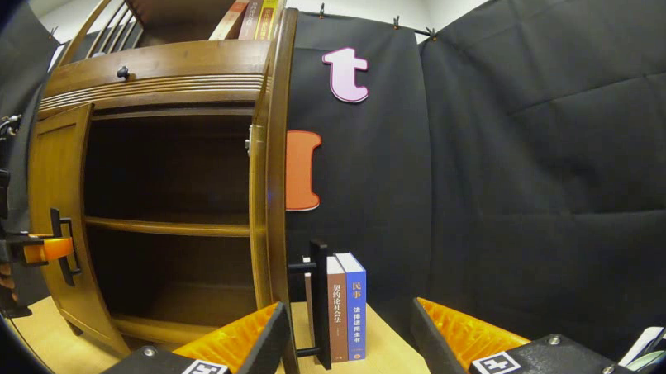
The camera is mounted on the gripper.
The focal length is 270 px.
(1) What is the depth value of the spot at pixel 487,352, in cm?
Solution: ~7.5 centimeters.
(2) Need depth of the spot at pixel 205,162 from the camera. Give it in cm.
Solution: ~73.9 centimeters.
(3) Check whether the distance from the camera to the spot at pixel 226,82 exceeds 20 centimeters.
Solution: Yes.
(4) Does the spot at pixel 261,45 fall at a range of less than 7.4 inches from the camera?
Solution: No.
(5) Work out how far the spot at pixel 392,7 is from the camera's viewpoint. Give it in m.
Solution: ~1.690 meters.
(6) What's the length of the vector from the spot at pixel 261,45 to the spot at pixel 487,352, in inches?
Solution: ~21.8 inches.
